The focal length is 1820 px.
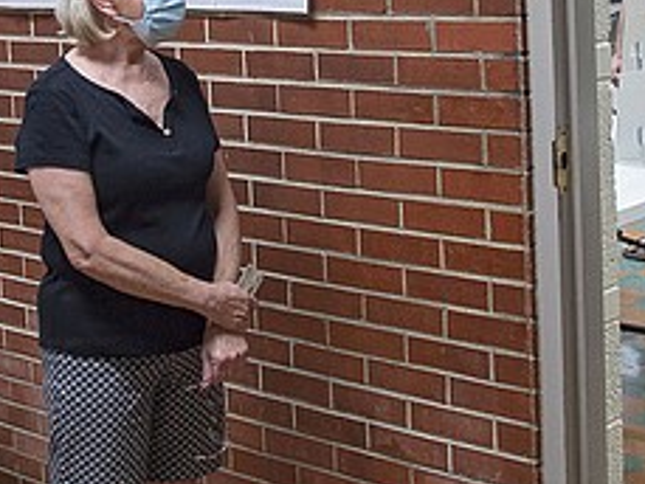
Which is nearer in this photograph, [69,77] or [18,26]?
[69,77]

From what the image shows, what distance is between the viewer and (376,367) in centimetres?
373

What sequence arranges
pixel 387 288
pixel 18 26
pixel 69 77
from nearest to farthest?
pixel 69 77 → pixel 387 288 → pixel 18 26

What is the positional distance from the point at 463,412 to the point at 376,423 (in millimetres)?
241

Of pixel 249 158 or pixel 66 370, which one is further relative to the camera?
pixel 249 158

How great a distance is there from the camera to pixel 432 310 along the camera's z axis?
360 centimetres

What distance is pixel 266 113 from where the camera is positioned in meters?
3.86

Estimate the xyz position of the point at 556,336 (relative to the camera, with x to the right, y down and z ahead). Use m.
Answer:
(0.43, 0.18, 3.42)

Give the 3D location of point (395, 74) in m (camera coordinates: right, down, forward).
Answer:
(0.14, -0.32, 3.58)

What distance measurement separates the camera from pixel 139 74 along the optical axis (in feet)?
10.5

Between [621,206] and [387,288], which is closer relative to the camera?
[387,288]

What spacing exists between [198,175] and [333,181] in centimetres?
59

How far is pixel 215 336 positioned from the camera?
10.6ft

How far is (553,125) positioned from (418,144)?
0.32 meters

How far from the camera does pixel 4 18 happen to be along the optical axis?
4.54 m

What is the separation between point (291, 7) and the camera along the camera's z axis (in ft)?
12.3

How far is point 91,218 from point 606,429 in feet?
3.79

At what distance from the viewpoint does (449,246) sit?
11.6 ft

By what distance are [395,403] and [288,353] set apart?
0.31 m

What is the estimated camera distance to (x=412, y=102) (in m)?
3.56

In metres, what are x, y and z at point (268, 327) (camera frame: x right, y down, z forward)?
(-0.12, 0.19, 3.95)

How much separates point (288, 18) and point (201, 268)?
2.53 feet

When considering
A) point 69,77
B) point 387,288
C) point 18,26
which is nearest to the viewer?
point 69,77
